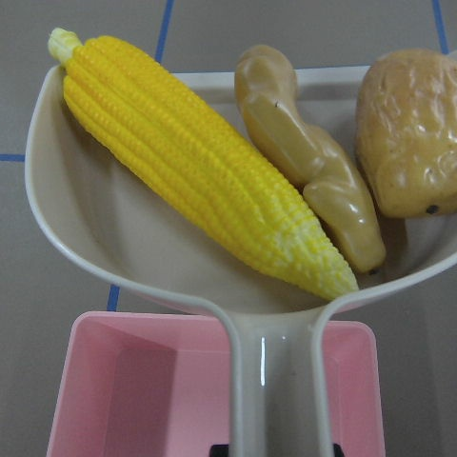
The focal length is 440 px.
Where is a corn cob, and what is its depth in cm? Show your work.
Location: (134, 107)
Opposite edges: (168, 202), (232, 128)
Apparent size = sqrt((232 - 168)^2 + (202 - 128)^2) = 98 px
Physical size: about 4.1 cm
Distance from the camera = focal length * physical size / apparent size = 440 * 4.1 / 98 = 18.4 cm
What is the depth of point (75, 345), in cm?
34.9
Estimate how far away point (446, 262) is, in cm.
14.4
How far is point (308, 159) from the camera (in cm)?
17.7
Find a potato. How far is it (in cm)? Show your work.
Location: (420, 100)
Opposite edges: (416, 216), (421, 49)
Apparent size = sqrt((421 - 416)^2 + (216 - 49)^2) = 167 px
Physical size: about 6.9 cm
Distance from the camera = focal length * physical size / apparent size = 440 * 6.9 / 167 = 18.2 cm
